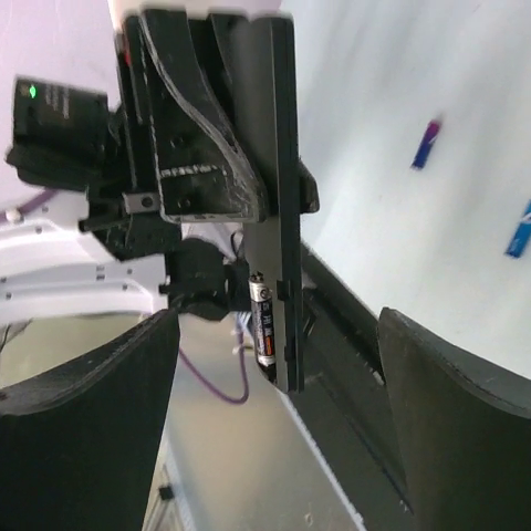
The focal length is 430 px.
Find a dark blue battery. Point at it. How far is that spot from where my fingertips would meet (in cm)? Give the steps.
Where the fingertips would meet: at (277, 317), depth: about 14.9 cm
Dark blue battery: at (435, 126), depth: about 37.6 cm
Ahead = object depth - fingertip depth = 37.6 - 14.9 = 22.7 cm
Right of the fingertips: about 13.6 cm
Down from the fingertips: about -14.0 cm
Distance = sqrt(ahead^2 + right^2 + down^2) = sqrt(22.7^2 + 13.6^2 + (-14.0)^2) = 29.9 cm
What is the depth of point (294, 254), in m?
0.17
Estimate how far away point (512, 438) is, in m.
0.06
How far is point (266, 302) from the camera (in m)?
0.19
